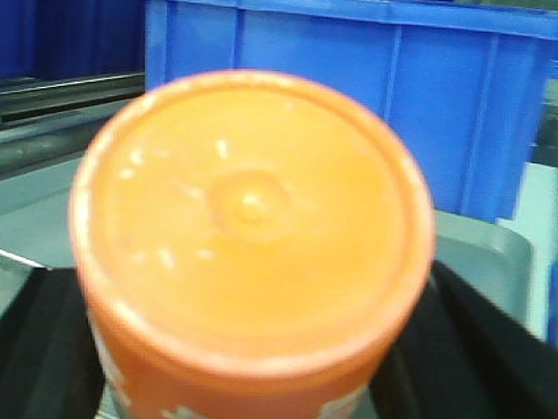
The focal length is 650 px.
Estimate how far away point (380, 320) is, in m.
0.079
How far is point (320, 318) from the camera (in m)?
0.079
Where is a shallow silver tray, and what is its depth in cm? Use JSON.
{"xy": [4, 211], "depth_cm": 45.8}
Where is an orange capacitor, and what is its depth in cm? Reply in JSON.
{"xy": [252, 218], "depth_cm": 8.8}
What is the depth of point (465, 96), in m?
0.461
